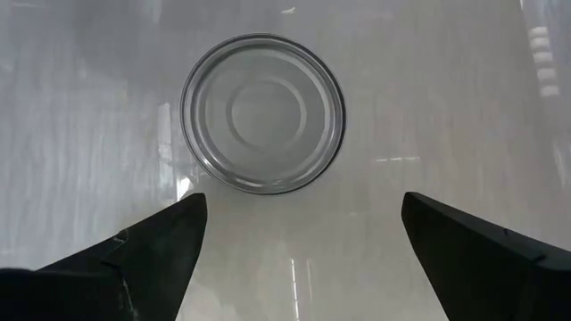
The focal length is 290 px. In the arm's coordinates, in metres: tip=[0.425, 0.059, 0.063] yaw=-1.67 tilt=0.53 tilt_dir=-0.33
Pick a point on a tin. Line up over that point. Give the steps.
Tin: pixel (263, 111)
Going straight down, the gripper lands at: (284, 209)
Offset right in the image ≈ -0.015 m
Offset up in the image ≈ 0.063 m
Image right, in the arm's axes = (cos(yaw), sin(yaw)) = (cos(-1.67), sin(-1.67)) = (-0.099, -0.995)
Image up, in the arm's axes = (-sin(yaw), cos(yaw)) = (0.995, -0.099)
Move = offset right · image right + offset up · image up = -0.015 · (-0.099, -0.995) + 0.063 · (0.995, -0.099) = (0.064, 0.009) m
Goal = tip + move = (0.425, 0.059) + (0.064, 0.009) = (0.489, 0.068) m
Distance to move = √(0.064² + 0.009²) = 0.065 m
Lined up already (within 0.02 m)? 0.065 ≥ 0.02, so no
